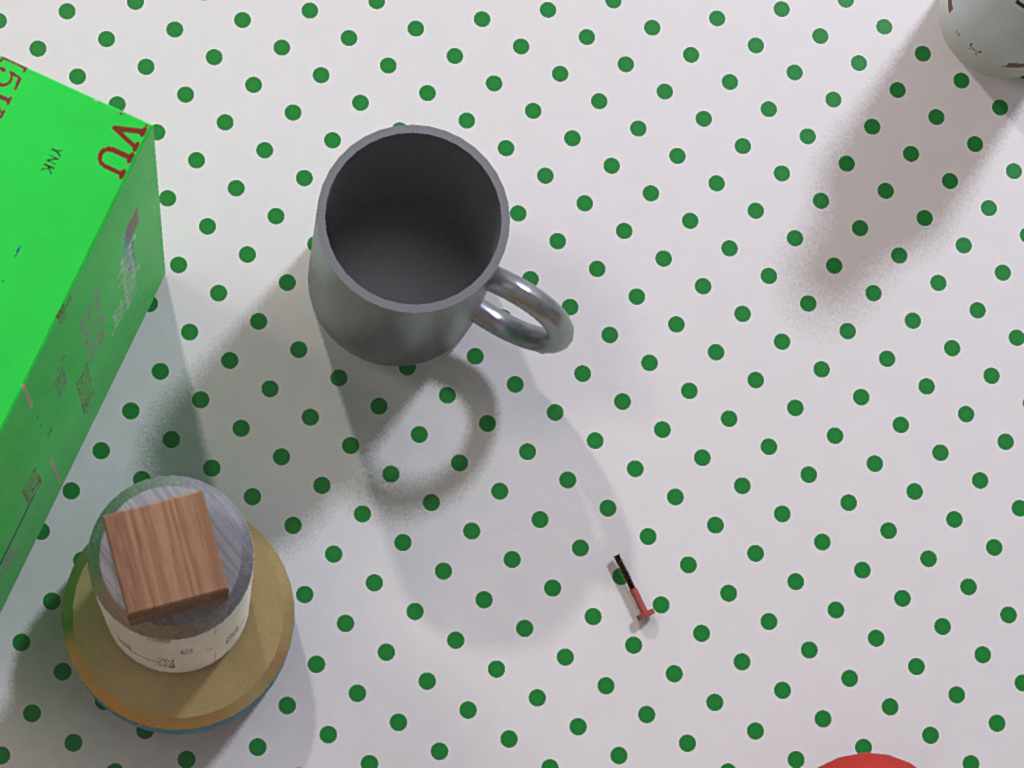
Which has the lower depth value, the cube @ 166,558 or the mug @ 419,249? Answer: I'd say the cube.
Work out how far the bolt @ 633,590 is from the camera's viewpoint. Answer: I'd estimate 105.8cm.
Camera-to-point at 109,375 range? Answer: I'd estimate 103.6cm.
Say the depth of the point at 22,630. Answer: It's 103.6cm away.
